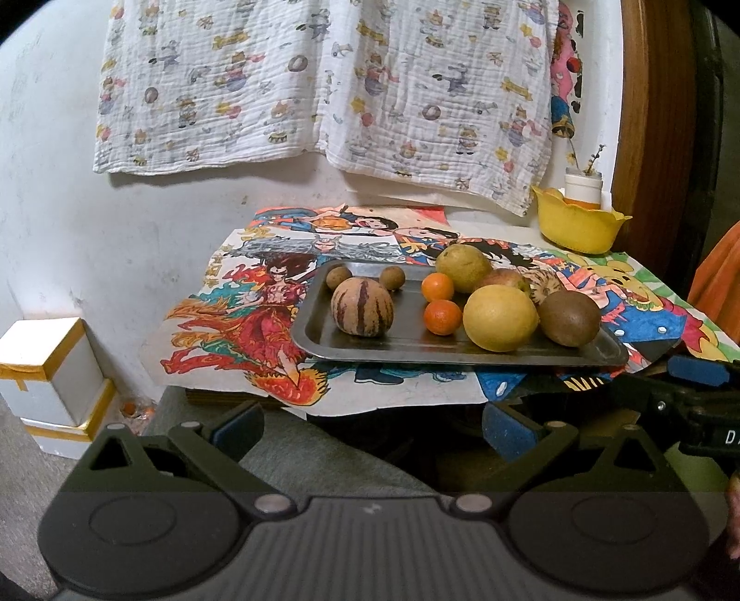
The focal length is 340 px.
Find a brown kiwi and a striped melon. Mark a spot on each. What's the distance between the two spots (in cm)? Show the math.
Brown kiwi: pixel (569, 318), depth ≈ 27.2 cm
Striped melon: pixel (362, 306), depth ≈ 26.5 cm
Gap in the image plane ≈ 18.5 cm
Depth gap = 27.2 - 26.5 = 0.7 cm
Total distance = √(gap in the image plane² + depth gap²) = √(18.5² + 0.7²) = 18.5 cm
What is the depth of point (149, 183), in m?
0.58
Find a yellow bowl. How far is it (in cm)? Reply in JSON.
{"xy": [578, 222], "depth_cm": 53.6}
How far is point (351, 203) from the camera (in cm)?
66.2
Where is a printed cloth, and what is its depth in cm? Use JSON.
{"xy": [324, 93], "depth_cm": 52.3}
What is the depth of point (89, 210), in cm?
57.2
